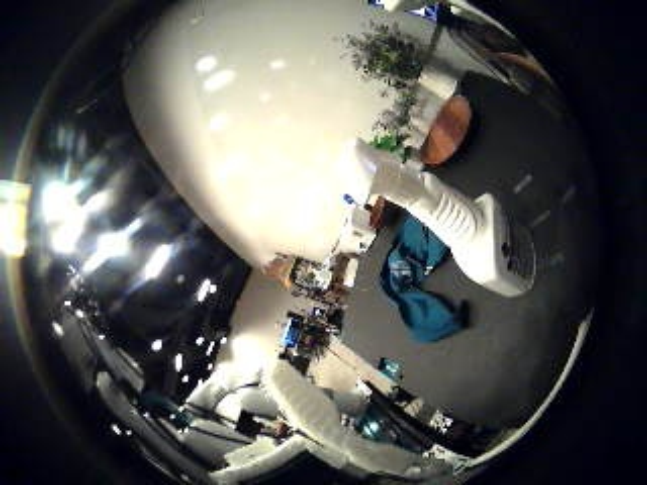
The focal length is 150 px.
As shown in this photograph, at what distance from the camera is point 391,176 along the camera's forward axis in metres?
0.100

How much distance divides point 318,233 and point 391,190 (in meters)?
1.773

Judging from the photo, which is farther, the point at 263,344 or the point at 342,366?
the point at 263,344

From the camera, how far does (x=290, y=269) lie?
2.617 metres

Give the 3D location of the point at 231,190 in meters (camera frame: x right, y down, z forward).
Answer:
(-1.151, -0.615, 1.721)

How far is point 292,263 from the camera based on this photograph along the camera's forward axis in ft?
8.724

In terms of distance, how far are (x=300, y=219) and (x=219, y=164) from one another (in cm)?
112.0

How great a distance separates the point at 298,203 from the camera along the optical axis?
1.528m

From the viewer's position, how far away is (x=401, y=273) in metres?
0.394

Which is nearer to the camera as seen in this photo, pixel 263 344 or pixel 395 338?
pixel 395 338

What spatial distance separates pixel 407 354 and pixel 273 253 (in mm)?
3013

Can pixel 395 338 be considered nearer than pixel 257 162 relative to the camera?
Yes

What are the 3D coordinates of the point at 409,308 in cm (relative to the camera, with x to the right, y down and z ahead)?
(22.3, 17.7, 33.7)

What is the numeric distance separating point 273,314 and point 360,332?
530.8 centimetres

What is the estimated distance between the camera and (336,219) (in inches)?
60.52

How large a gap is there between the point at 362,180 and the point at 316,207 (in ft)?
4.648

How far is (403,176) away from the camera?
0.327ft

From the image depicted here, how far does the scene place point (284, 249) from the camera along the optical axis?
2.689m

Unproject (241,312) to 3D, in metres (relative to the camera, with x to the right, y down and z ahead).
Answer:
(-2.981, 2.714, 4.932)

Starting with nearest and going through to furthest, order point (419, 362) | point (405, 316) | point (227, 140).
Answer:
point (419, 362)
point (405, 316)
point (227, 140)

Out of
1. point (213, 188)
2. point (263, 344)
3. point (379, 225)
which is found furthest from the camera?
point (263, 344)

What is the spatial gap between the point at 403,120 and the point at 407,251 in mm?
505

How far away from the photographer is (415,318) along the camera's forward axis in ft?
0.991
